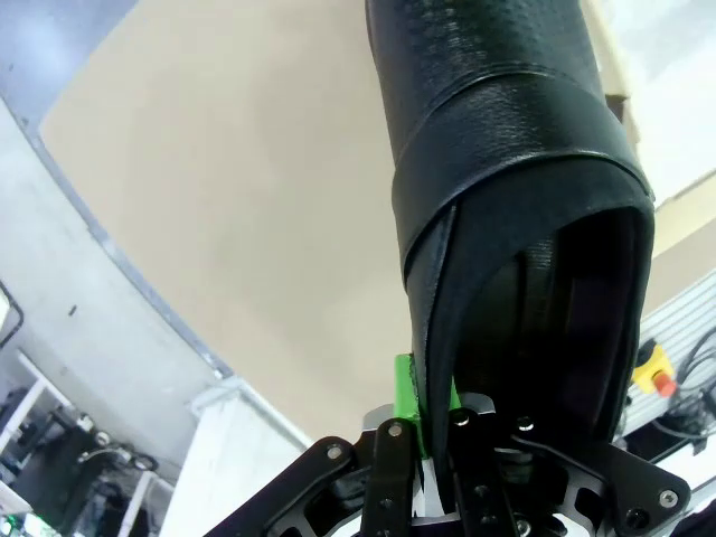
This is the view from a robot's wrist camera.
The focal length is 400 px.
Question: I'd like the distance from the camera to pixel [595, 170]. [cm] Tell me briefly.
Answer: The estimated depth of pixel [595, 170] from the camera is 7.9 centimetres.

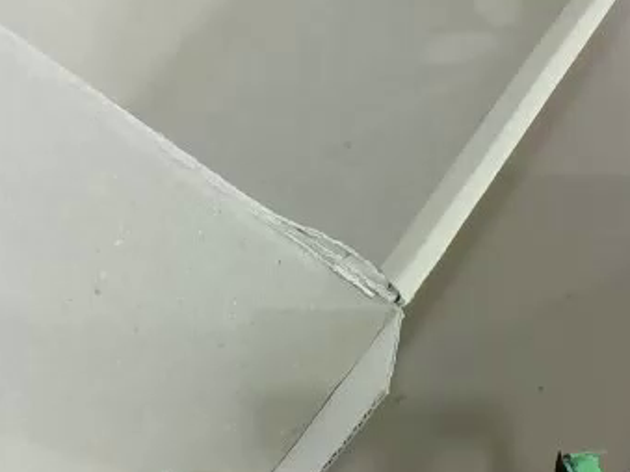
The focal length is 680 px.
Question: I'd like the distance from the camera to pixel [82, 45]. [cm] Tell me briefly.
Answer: The estimated depth of pixel [82, 45] from the camera is 25.3 centimetres.

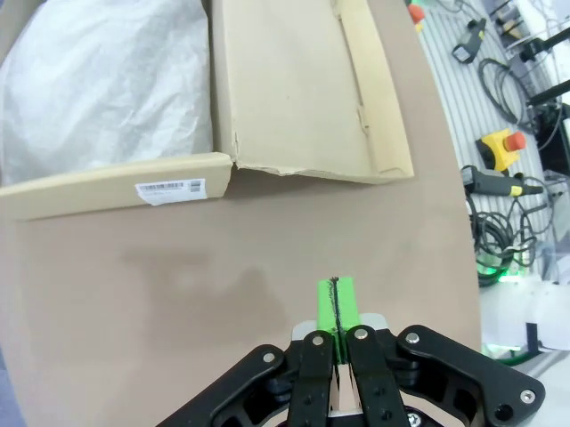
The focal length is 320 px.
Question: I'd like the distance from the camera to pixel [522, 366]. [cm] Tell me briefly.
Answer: The estimated depth of pixel [522, 366] from the camera is 41.1 centimetres.

